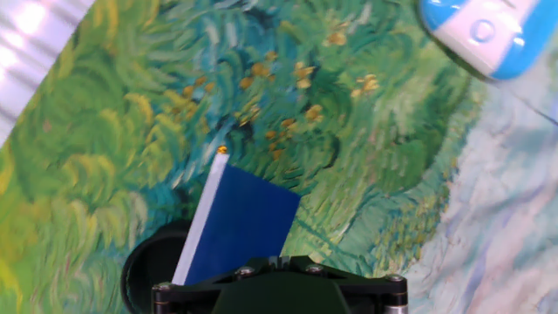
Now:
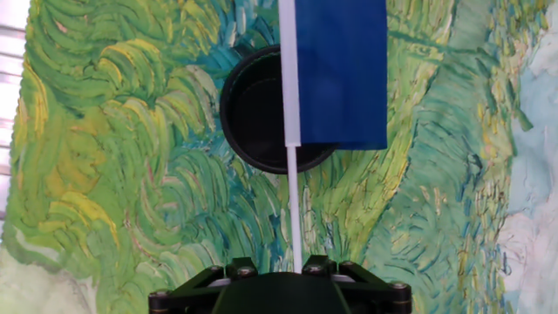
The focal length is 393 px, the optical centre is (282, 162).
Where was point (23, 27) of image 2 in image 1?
[17, 115]
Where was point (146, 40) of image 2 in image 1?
[108, 160]
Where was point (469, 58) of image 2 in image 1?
[351, 261]
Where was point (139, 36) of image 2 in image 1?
[104, 155]
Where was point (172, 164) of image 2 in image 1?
[87, 264]
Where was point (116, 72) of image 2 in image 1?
[73, 177]
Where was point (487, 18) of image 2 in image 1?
[375, 236]
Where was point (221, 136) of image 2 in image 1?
hidden
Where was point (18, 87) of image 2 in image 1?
out of view
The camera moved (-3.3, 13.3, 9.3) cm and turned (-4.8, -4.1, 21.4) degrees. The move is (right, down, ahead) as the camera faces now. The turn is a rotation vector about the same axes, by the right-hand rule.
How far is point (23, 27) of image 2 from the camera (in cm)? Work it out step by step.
Match in image 1: (17, 115)
Lens distortion: small
With the camera's turn undone = (17, 115) rotated by (4.8, 4.1, -21.4) degrees = (50, 176)
Shift in y = 176 - 27 = 149 px
Pixels from centre = 176 - 162 = 14 px
Depth = (focal length * move down - pixels from centre * move ahead) / shift = (393 * 13.3 - 14 * 9.3) / 149 = (5226.9 - 130.2) / 149 = 5096.7 / 149 = 34.2 cm
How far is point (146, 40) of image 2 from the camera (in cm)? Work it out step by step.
Match in image 1: (108, 160)
Lens distortion: small
With the camera's turn undone = (108, 160) rotated by (4.8, 4.1, -21.4) degrees = (145, 185)
Shift in y = 185 - 40 = 145 px
Pixels from centre = 185 - 162 = 23 px
Depth = (focal length * move down - pixels from centre * move ahead) / shift = (393 * 13.3 - 23 * 9.3) / 145 = (5226.9 - 213.9) / 145 = 5013 / 145 = 34.6 cm
